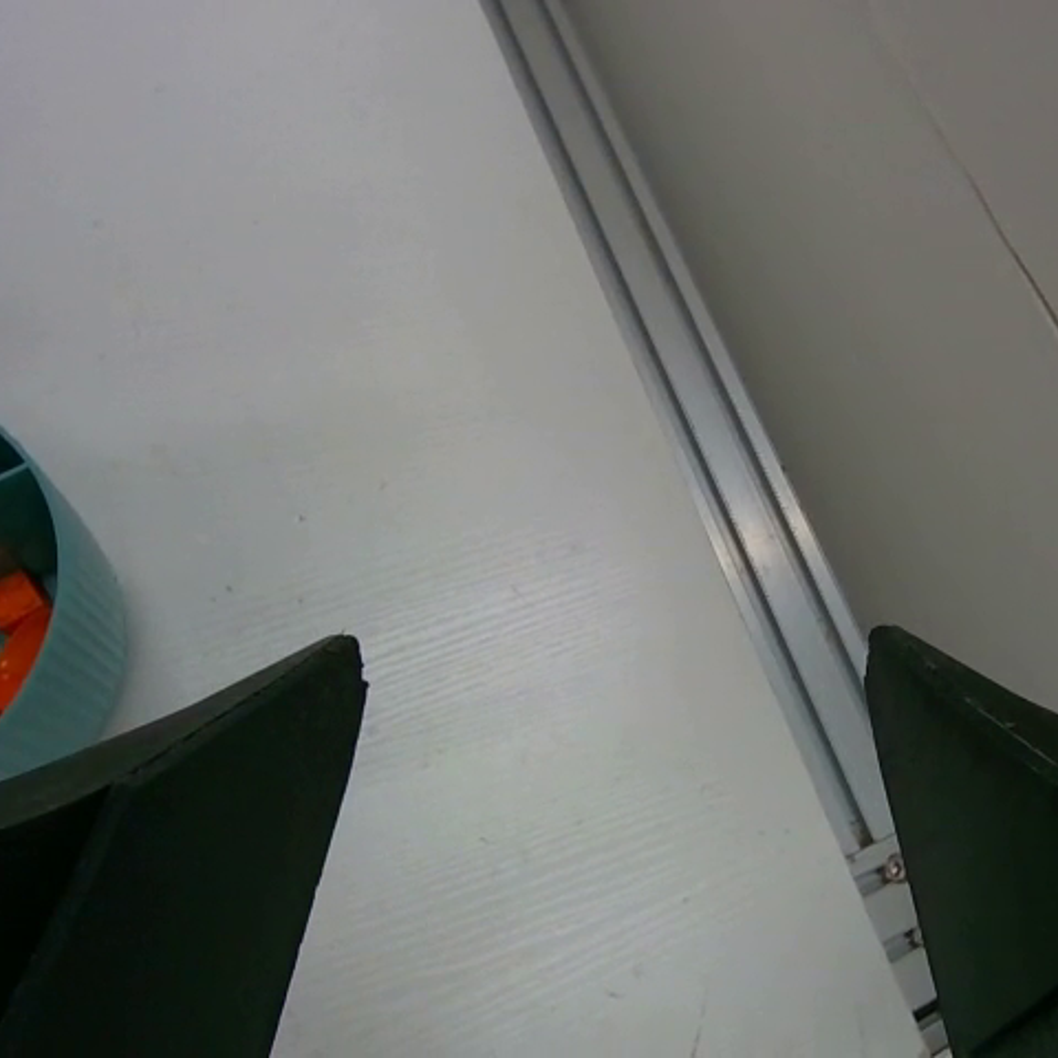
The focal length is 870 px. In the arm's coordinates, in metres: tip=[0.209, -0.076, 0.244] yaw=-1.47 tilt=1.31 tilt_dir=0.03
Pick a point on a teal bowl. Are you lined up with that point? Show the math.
Teal bowl: at (9, 523)
Spot straight below the gripper: (493, 812)
Error right in the image ≈ -0.165 m
Error up in the image ≈ 0.075 m
Image right, in the arm's axes = (cos(yaw), sin(yaw)) = (cos(-1.47), sin(-1.47)) = (0.101, -0.995)
Image up, in the arm's axes = (-sin(yaw), cos(yaw)) = (0.995, 0.101)
Move = error right * image right + error up * image up = -0.165 * (0.101, -0.995) + 0.075 * (0.995, 0.101) = (0.058, 0.172) m
Target = tip + move = (0.209, -0.076) + (0.058, 0.172) = (0.267, 0.096) m
Distance to move = sqrt(0.058^2 + 0.172^2) = 0.182 m
Lined up (within 0.02 m)? 0.182 >= 0.02, so no
